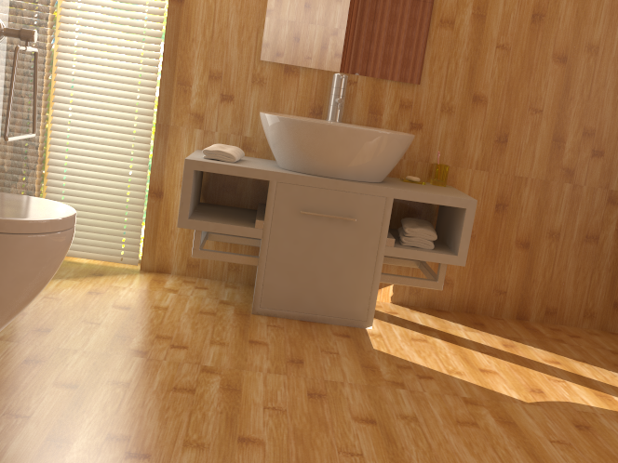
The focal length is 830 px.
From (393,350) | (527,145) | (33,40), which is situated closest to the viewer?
(33,40)

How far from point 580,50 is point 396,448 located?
2219 millimetres

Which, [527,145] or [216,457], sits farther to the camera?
[527,145]

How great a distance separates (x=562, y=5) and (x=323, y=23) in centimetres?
104

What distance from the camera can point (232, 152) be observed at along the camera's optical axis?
3261 mm

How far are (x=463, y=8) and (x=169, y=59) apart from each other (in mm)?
1271

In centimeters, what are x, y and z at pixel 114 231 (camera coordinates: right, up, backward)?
(-86, 0, -368)

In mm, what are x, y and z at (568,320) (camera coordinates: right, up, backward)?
(1212, -415, -3822)

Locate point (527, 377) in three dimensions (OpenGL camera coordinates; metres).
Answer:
(0.79, -0.53, -2.94)

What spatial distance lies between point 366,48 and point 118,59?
105cm

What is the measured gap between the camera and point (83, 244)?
12.0 ft

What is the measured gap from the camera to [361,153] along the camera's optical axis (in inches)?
125

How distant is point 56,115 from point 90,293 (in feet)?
2.79

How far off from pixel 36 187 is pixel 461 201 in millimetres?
1773

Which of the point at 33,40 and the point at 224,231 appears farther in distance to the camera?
the point at 224,231

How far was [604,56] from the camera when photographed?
363 cm

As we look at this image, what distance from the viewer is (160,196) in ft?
12.0

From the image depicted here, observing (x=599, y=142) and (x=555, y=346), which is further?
(x=599, y=142)

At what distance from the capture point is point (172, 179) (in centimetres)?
364

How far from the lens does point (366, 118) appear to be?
3632 mm

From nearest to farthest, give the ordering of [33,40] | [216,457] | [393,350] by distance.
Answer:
1. [216,457]
2. [33,40]
3. [393,350]

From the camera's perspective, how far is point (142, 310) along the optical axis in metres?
3.08

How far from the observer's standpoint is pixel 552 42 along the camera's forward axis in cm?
361
